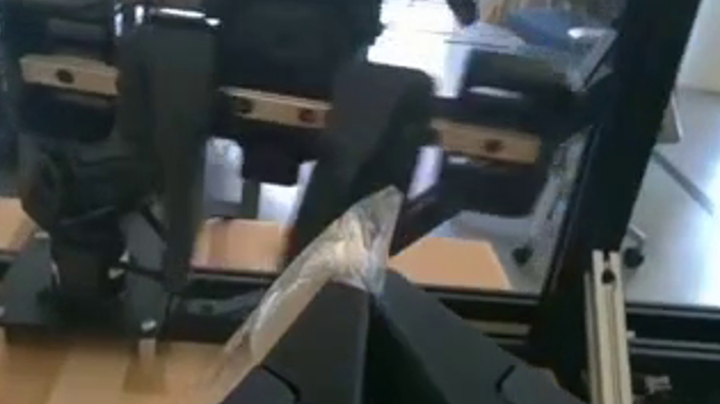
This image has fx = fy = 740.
Input: Say whether pixel (x=424, y=281) sits closer to the lens than pixel (x=309, y=368) does.
Output: Nope.
Input: Say whether pixel (x=126, y=170) sits closer to the lens than pixel (x=670, y=286) does.
Output: Yep.
Input: Say whether pixel (x=536, y=176) sits closer to the lens than pixel (x=110, y=252) does.
Output: Yep.
Input: Please estimate how far pixel (x=309, y=368) lies from pixel (x=110, y=252). (Unit: centimetres) Roughly is fine.
Output: 48 centimeters.
